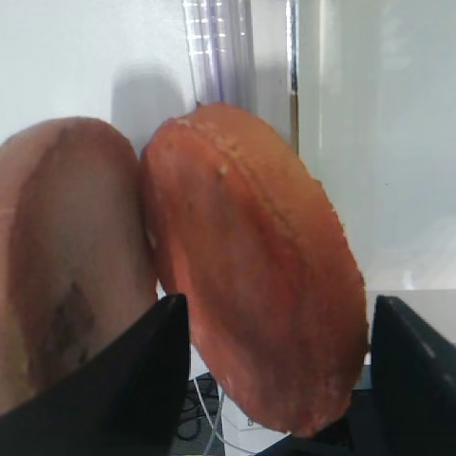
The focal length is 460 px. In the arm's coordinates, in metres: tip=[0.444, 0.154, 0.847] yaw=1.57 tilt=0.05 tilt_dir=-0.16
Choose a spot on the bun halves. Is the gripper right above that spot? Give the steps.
Bun halves: pixel (248, 284)
Going straight down, the gripper lands at: (281, 314)
Error right in the image ≈ -0.008 m
Error up in the image ≈ 0.011 m
Image right, in the arm's axes = (cos(yaw), sin(yaw)) = (cos(1.57), sin(1.57)) = (0.001, 1.000)
Image up, in the arm's axes = (-sin(yaw), cos(yaw)) = (-1.000, 0.001)
Move = error right × image right + error up × image up = -0.008 × (0.001, 1.000) + 0.011 × (-1.000, 0.001) = (-0.011, -0.008) m
Target = tip + move = (0.444, 0.154) + (-0.011, -0.008) = (0.433, 0.146) m
Distance to move = √((-0.011)² + (-0.008)²) = 0.014 m
Lined up (within 0.02 m)? 0.014 < 0.02, so yes
